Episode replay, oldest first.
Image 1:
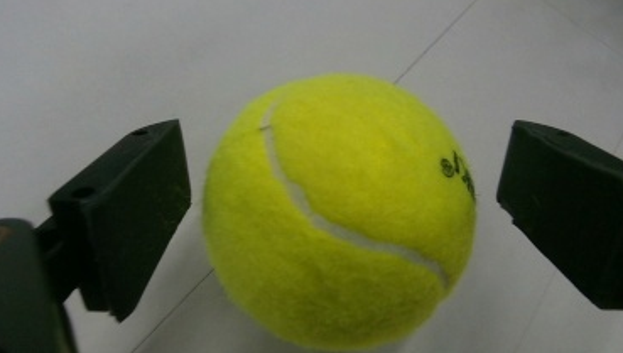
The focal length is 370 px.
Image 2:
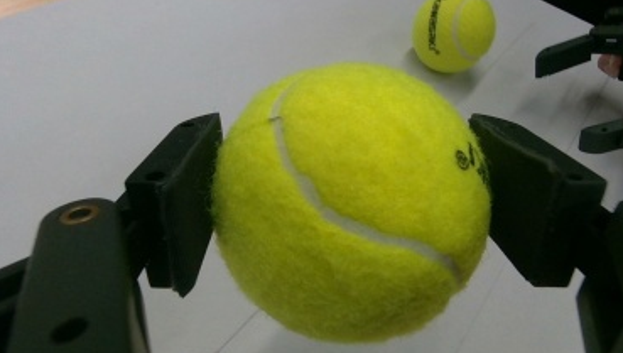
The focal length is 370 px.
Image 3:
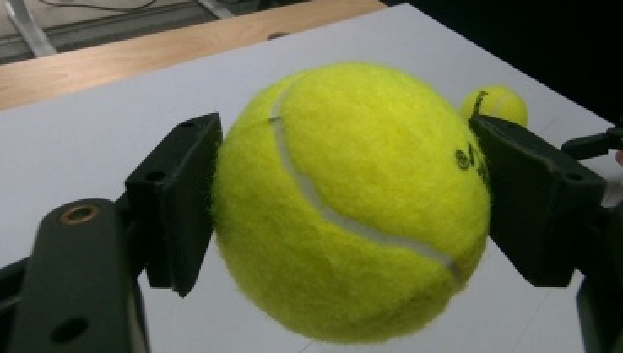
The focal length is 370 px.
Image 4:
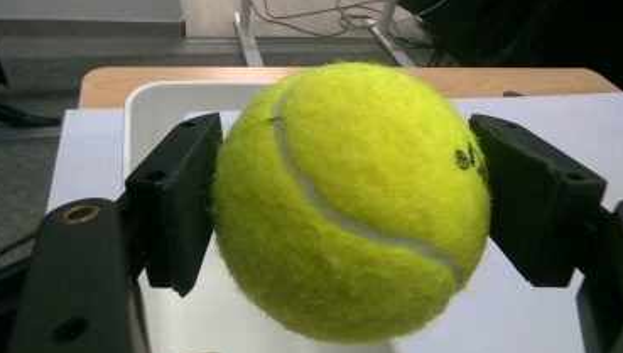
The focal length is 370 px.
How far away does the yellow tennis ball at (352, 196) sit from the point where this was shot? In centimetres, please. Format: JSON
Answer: {"estimate_cm": 5.8}
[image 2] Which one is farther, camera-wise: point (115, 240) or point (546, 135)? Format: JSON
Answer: {"estimate": "point (546, 135)"}
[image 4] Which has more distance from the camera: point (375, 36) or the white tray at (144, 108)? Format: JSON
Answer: {"estimate": "point (375, 36)"}
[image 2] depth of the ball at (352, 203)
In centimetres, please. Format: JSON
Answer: {"estimate_cm": 5.9}
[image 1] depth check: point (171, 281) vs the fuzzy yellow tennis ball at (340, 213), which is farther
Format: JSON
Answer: {"estimate": "point (171, 281)"}
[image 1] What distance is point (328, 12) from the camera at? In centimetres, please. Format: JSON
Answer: {"estimate_cm": 16.2}
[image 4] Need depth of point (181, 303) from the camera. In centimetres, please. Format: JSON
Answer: {"estimate_cm": 22.1}
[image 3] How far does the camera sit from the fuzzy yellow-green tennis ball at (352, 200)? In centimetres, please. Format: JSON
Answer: {"estimate_cm": 5.9}
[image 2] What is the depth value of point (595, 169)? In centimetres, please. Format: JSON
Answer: {"estimate_cm": 28.5}
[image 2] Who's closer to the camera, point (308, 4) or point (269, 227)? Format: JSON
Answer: {"estimate": "point (269, 227)"}
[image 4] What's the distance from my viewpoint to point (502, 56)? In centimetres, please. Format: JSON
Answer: {"estimate_cm": 153.4}
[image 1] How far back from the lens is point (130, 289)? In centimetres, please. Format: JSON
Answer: {"estimate_cm": 7.5}
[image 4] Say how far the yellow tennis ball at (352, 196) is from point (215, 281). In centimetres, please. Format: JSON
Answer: {"estimate_cm": 19.7}
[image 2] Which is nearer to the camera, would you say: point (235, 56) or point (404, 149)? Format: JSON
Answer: {"estimate": "point (404, 149)"}
